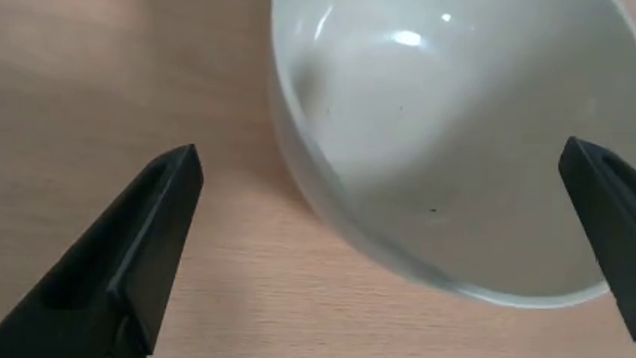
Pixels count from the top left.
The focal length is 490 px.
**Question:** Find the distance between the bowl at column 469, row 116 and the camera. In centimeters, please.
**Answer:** 19.8 cm or so.

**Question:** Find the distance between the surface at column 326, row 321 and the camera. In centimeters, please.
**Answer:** 16.1 cm or so.

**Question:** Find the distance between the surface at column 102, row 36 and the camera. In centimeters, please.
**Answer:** 16.6 cm or so.

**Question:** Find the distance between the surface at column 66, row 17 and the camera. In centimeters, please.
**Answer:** 16.4 cm or so.

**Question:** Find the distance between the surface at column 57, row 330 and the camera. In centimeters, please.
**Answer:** 7.2 cm or so.

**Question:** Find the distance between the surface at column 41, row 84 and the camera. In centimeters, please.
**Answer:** 15.4 cm or so.

